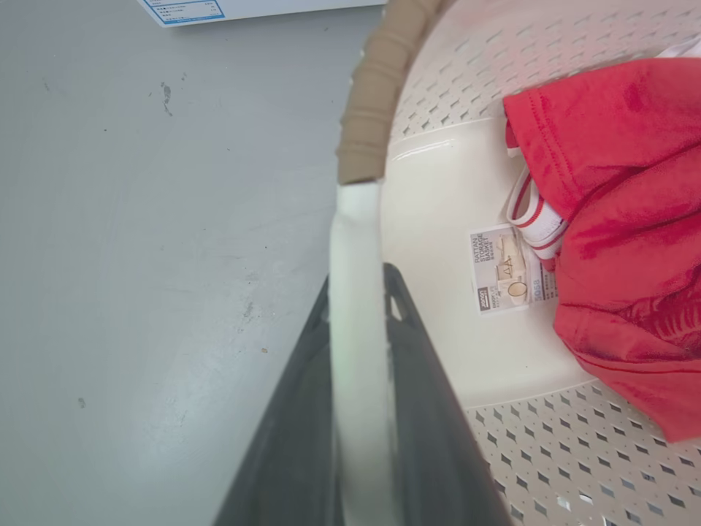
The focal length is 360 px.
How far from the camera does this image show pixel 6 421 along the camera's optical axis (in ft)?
1.51

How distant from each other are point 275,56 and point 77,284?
0.38 m

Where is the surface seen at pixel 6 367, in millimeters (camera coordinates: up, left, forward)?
(-133, 435, 462)

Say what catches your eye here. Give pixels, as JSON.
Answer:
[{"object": "white side handle", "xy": [354, 220]}]

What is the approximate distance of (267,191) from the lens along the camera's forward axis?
45.8 cm

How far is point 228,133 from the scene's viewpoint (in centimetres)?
45.2

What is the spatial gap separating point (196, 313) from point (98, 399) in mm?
163

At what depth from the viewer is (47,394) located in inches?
18.15

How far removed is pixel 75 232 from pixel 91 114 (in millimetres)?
153

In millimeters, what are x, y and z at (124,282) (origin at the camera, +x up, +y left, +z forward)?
(-24, 285, 466)

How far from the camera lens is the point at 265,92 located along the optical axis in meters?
0.45

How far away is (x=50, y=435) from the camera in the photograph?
0.46 meters

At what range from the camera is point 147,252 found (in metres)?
0.46

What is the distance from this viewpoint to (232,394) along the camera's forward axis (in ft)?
1.53

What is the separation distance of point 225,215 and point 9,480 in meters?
0.44
